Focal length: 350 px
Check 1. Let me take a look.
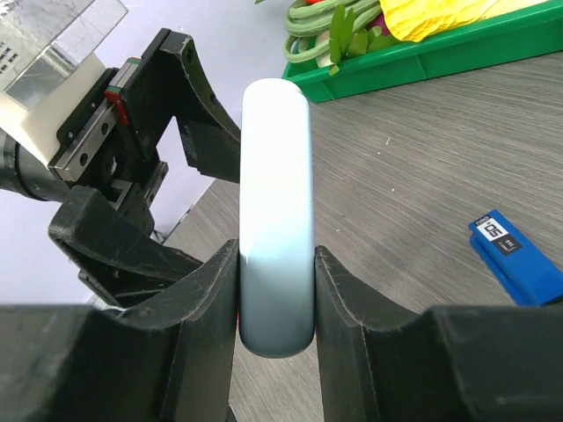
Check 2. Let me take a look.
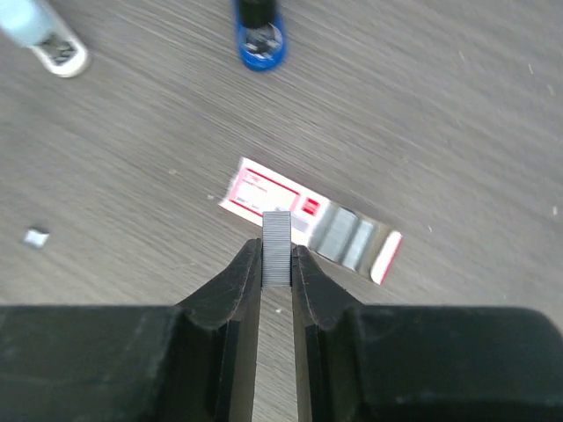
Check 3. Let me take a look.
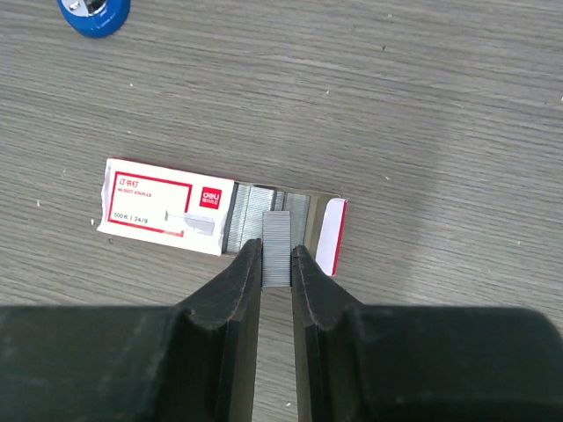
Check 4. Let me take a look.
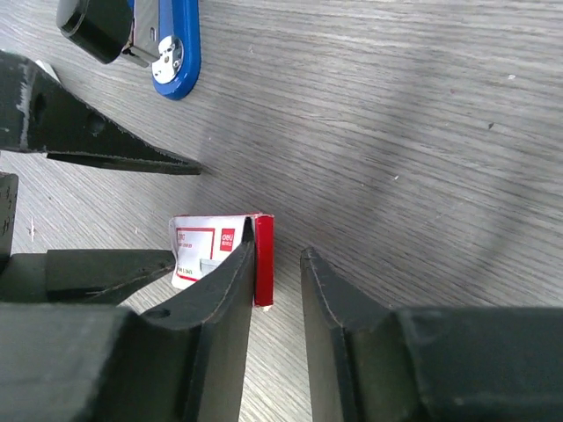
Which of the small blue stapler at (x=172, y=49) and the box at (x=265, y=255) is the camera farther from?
small blue stapler
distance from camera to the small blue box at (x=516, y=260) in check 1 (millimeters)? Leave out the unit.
227
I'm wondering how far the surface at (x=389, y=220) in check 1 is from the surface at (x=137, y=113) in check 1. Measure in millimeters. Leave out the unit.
257
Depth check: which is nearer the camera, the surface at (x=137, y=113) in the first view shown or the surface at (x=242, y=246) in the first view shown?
surface at (x=242, y=246) in the first view shown
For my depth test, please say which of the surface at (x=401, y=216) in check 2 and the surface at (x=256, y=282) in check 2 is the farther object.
surface at (x=401, y=216) in check 2
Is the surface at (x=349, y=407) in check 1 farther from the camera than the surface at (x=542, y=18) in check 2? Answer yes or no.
No
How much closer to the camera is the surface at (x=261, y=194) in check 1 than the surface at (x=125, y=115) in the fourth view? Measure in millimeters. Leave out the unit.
118
